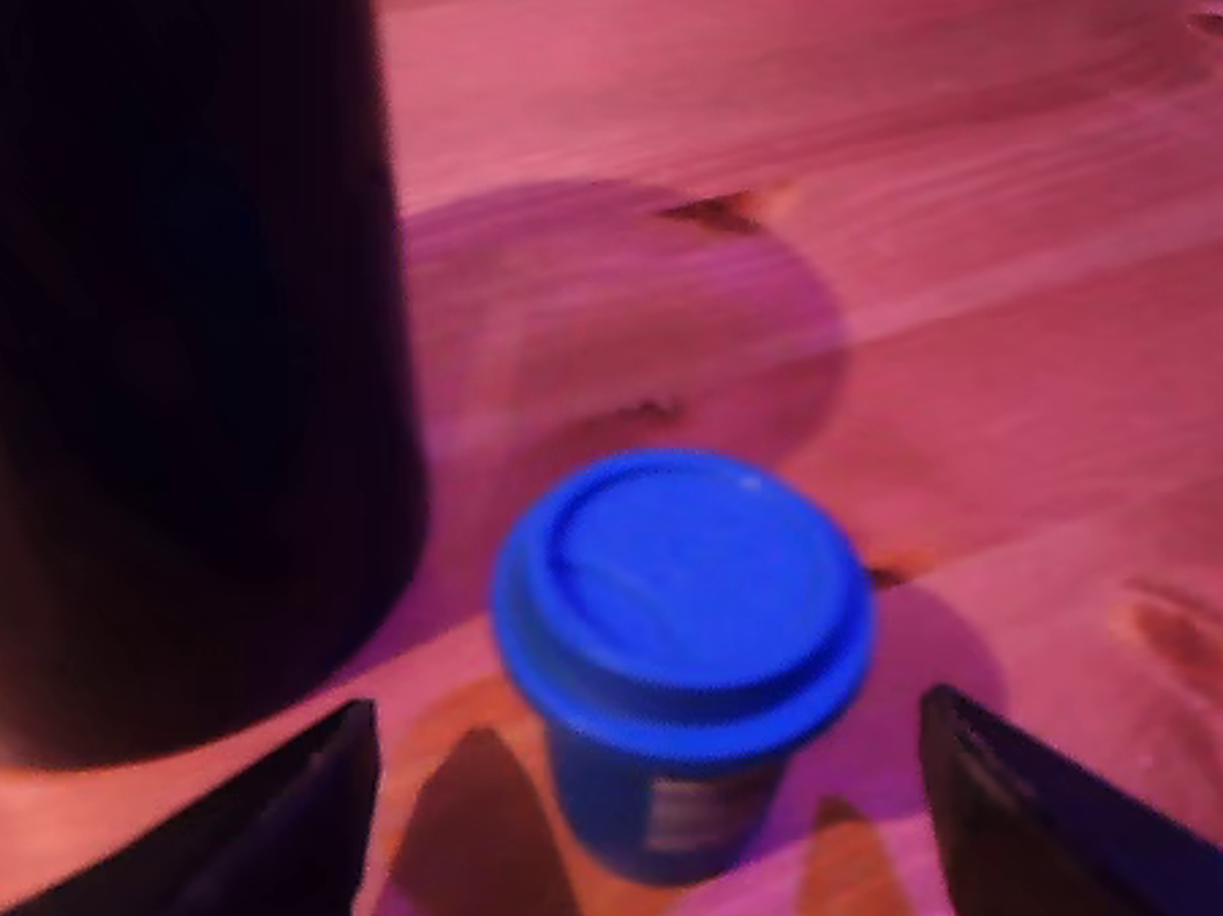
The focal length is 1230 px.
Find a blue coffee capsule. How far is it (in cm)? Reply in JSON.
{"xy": [678, 640], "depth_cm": 10.9}
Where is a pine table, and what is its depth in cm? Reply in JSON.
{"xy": [1131, 207], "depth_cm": 23.5}
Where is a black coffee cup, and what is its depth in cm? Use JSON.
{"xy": [58, 256], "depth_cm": 9.9}
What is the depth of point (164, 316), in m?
0.108
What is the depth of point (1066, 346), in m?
0.206
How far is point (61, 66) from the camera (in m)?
0.090
